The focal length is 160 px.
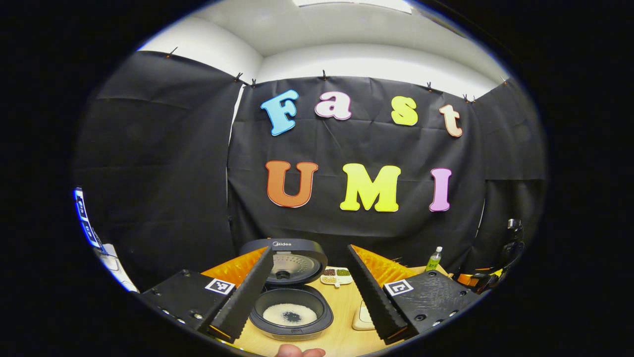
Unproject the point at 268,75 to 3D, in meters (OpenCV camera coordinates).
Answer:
(-0.485, -1.202, 1.200)

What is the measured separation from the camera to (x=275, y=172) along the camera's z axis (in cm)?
98.7

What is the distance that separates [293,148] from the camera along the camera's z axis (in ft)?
3.184

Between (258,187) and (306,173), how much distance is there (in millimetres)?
347

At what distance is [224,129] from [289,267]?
1.051m

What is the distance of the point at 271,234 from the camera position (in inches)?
38.55

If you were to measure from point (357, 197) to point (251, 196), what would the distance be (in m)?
0.692

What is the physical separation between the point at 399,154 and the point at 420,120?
0.326 meters

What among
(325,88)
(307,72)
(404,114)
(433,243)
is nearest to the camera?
(433,243)

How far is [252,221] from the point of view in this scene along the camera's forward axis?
1.006 metres

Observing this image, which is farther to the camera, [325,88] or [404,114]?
[325,88]

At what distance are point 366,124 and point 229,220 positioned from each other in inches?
47.42

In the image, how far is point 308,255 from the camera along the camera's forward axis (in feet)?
1.039

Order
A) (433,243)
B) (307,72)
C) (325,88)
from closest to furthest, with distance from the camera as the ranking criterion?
(433,243), (325,88), (307,72)

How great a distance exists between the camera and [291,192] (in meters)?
0.974

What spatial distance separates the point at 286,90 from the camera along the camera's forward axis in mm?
985

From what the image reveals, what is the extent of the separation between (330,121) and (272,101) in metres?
0.477

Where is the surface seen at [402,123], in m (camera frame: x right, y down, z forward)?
(0.539, -0.405, 0.828)

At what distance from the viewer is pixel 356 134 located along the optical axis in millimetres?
900

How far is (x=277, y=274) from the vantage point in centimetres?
37.2

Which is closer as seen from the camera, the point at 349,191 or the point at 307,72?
the point at 349,191

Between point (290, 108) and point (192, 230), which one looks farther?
point (290, 108)

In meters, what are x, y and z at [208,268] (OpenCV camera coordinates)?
(-0.747, 0.692, 0.733)
